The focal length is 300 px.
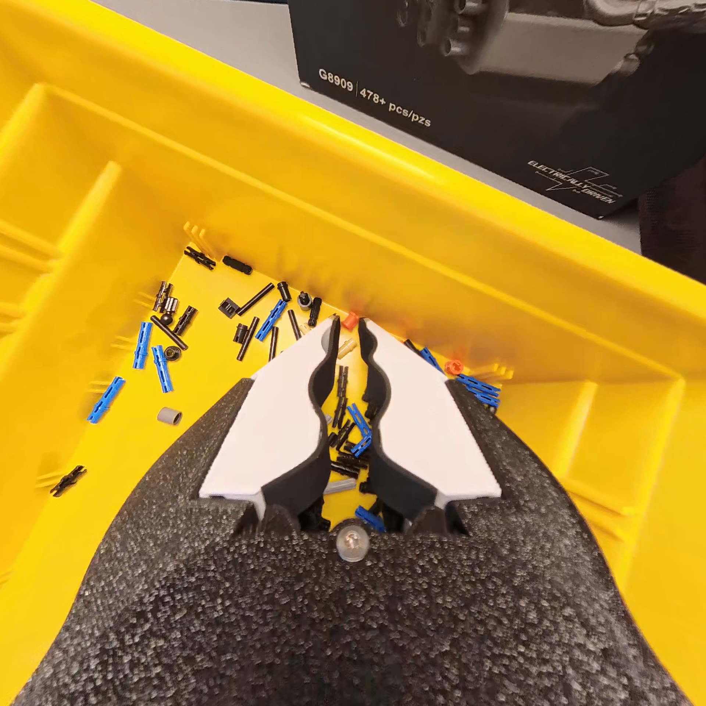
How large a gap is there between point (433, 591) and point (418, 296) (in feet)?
0.278

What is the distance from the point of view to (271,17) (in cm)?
17.3

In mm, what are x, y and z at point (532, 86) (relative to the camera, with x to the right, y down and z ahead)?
(74, -110, 122)

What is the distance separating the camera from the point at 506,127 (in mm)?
143

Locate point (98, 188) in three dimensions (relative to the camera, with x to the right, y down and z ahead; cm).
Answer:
(-9.2, -5.9, 10.7)

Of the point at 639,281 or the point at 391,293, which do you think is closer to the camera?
the point at 639,281

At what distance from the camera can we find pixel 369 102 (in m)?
0.162

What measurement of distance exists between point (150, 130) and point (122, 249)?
0.059 meters

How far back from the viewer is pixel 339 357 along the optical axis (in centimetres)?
15.3

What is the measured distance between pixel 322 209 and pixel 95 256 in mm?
96

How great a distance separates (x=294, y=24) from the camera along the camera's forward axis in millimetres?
140

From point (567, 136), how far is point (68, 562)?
0.303m

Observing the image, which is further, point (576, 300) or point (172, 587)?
point (576, 300)

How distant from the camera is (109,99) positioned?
0.078 meters

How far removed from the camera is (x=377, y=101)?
0.160 m

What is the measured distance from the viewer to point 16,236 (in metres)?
0.090

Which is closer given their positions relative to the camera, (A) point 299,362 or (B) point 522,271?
(B) point 522,271

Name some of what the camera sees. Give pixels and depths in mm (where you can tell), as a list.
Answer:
- grey sleeve (169, 415): 140 mm
- black box (496, 114): 139 mm
- tan pin (345, 345)
- yellow bin (382, 214): 75 mm
